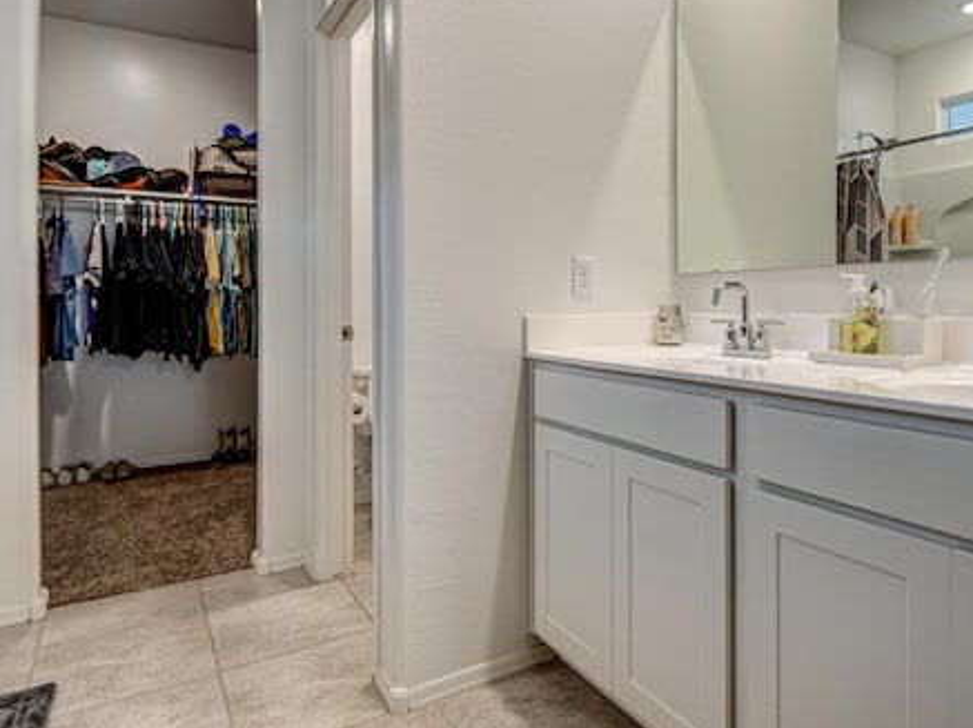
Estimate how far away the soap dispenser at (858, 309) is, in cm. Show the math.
Opposite edges: (861, 274), (858, 354)
True size ~ 18.3 cm
Apparent size = sqrt((861 - 858)**2 + (354 - 274)**2) = 80 px
Focal length ~ 640 px
Depth = focal length * true size / apparent size = 640 * 18.3 / 80 = 146.4 cm
